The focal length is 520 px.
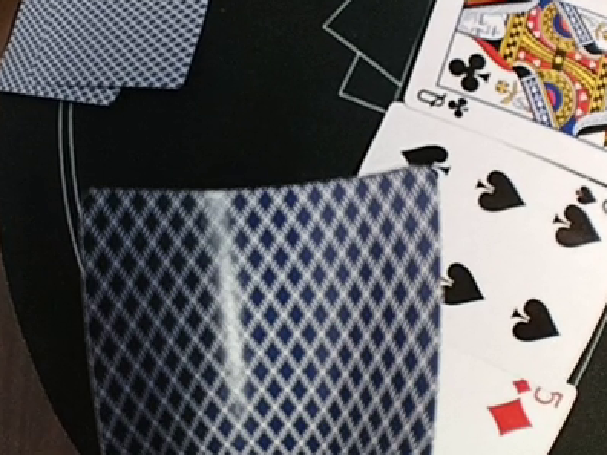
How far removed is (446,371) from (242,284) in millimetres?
104

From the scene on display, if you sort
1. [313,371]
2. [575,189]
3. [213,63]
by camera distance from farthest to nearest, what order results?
[213,63]
[575,189]
[313,371]

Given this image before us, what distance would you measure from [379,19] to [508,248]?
85 mm

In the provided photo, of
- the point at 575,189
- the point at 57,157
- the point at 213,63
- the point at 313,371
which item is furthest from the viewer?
the point at 57,157

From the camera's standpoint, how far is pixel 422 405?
6.5 cm

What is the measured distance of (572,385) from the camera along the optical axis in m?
0.137

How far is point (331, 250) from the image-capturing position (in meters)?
0.066

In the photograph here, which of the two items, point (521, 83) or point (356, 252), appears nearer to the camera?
point (356, 252)

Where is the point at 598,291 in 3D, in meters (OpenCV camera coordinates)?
(0.087, 0.019, 0.135)

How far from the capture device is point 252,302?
0.063 metres

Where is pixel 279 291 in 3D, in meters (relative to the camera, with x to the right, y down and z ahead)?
(-0.003, 0.008, 0.064)

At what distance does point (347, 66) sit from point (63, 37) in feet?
0.424

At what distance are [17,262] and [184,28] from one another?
4.90 inches

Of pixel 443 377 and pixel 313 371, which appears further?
pixel 443 377

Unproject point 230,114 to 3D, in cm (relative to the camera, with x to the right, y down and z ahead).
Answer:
(-2.5, -3.9, 17.5)

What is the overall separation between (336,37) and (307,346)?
0.130m

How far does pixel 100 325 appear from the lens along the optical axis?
0.066 meters

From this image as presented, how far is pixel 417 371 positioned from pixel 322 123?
114 millimetres

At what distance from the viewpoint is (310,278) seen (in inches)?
2.54

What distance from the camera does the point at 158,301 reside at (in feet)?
0.211

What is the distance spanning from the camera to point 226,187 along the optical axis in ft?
0.567

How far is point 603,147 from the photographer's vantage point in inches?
5.42

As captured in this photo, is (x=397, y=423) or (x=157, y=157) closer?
(x=397, y=423)
